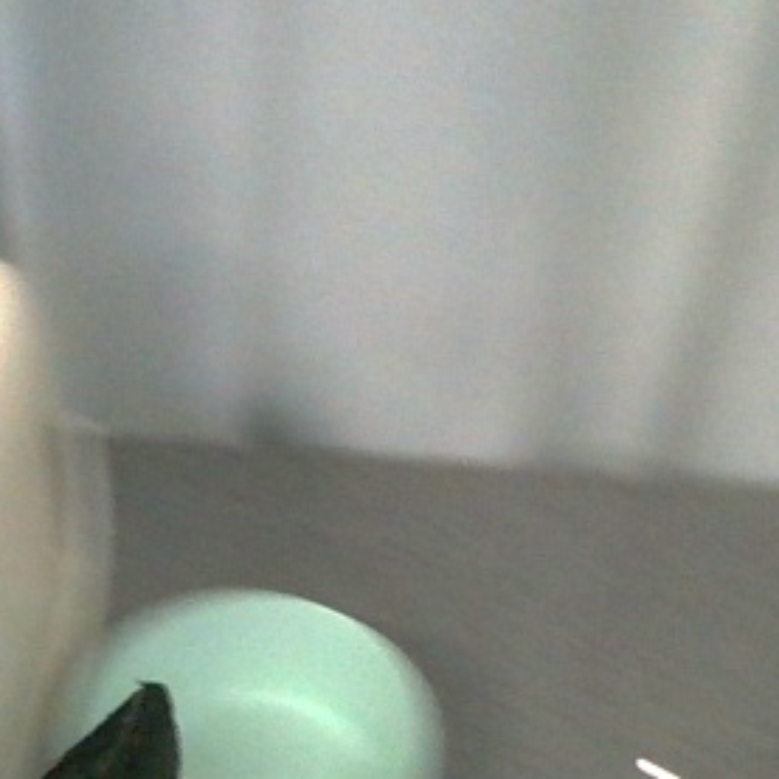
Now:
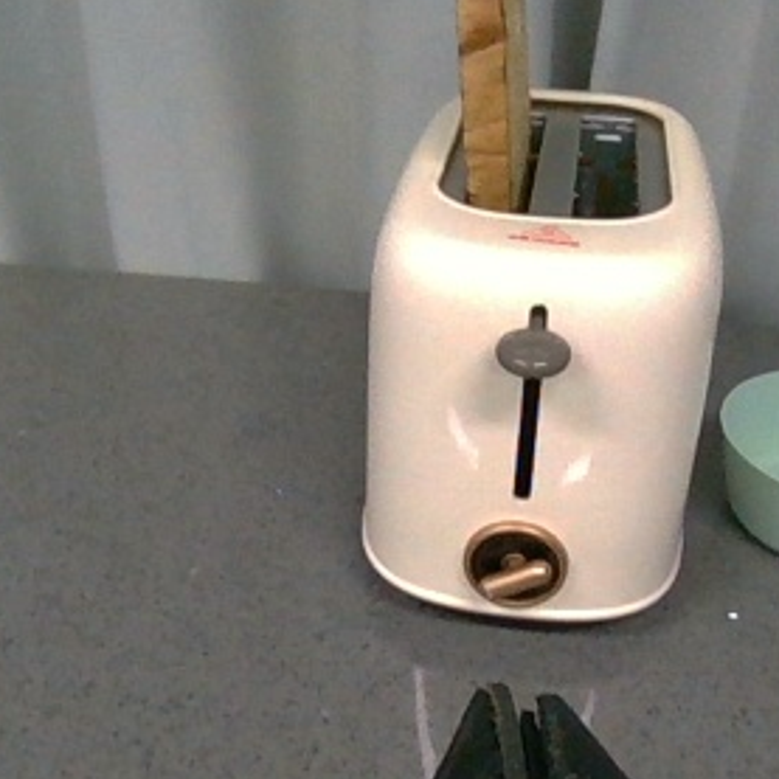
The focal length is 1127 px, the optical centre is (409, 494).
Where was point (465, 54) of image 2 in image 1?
out of view
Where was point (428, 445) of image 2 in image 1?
out of view
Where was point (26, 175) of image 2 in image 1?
out of view
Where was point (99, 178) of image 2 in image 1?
out of view
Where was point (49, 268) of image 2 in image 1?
out of view
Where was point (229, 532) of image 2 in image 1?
out of view
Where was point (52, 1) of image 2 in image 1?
out of view
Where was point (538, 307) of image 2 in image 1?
out of view
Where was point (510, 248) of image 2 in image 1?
out of view
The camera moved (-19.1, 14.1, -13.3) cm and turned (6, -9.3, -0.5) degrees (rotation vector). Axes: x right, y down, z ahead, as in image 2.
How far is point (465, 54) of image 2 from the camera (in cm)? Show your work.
In image 1: out of view, so can't triangulate
Depth ≈ 40.6 cm
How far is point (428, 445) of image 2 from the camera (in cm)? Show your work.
In image 1: out of view, so can't triangulate
Depth ≈ 40.7 cm
